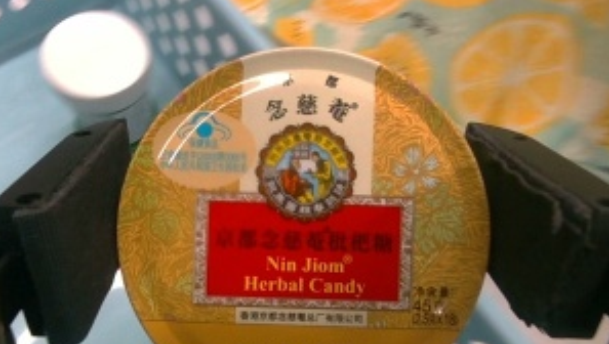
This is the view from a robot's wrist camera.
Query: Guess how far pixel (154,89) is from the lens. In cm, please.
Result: 22.5 centimeters.
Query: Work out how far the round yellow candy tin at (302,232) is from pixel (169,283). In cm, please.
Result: 2.4 centimeters.
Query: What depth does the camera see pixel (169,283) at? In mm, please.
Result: 73 millimeters.
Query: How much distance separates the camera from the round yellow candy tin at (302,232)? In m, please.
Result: 0.074 meters.
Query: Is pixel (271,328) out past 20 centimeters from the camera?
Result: No.
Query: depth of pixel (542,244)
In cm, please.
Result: 7.3 centimeters.
